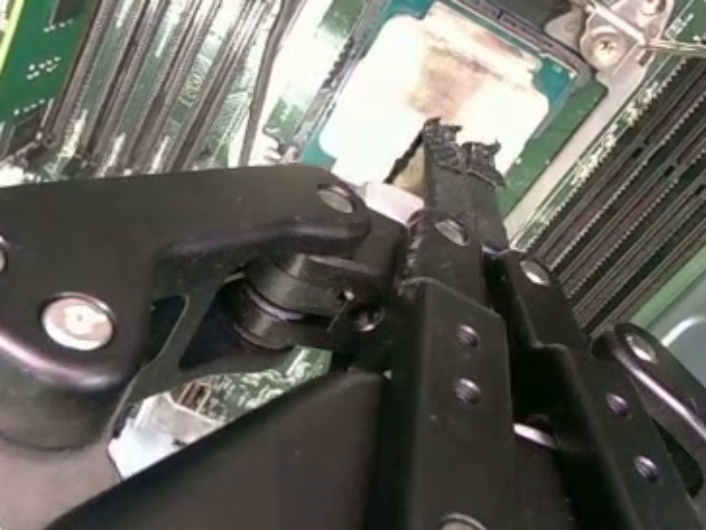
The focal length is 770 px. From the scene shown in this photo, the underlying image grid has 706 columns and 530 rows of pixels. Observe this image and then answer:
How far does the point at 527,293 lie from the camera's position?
0.389 ft

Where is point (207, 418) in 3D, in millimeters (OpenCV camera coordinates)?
(-46, 49, 251)

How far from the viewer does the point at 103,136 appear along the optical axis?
18.8cm

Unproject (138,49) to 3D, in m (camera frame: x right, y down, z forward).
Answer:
(-0.049, -0.049, 0.174)

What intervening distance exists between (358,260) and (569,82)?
0.286 ft

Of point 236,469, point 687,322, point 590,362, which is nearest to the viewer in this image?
point 236,469

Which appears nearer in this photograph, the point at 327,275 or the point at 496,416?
the point at 496,416

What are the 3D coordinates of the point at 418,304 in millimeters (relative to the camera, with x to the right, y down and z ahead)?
(8, 5, 95)

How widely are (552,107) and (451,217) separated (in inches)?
2.37

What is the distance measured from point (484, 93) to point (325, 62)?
3.7cm

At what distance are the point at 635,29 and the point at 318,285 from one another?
0.101m

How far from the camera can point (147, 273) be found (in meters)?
0.081

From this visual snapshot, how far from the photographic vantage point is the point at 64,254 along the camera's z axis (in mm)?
77

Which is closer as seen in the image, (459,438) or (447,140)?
(459,438)

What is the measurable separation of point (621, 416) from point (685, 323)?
13.0 centimetres

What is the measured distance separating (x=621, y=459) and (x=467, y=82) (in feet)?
0.344

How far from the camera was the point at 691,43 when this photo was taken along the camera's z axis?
0.547ft

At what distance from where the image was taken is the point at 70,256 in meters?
0.077

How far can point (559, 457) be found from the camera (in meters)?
0.091

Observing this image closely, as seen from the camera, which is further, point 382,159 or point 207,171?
point 382,159

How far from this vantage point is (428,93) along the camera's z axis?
0.560ft

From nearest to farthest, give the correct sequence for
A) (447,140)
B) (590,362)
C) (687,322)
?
(590,362) → (447,140) → (687,322)

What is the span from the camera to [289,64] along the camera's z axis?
175 millimetres
